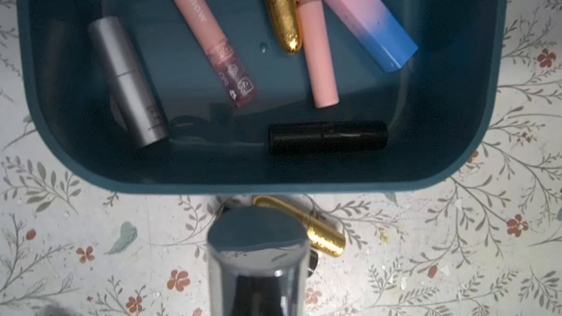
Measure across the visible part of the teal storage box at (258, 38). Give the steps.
Real size ≈ 24.3 cm
Opposite edges: (20, 38), (501, 38)
Size in pixels = 501 - 20 = 481 px
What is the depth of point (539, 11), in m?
0.24
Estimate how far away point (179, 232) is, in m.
0.23
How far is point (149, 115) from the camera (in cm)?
19.7
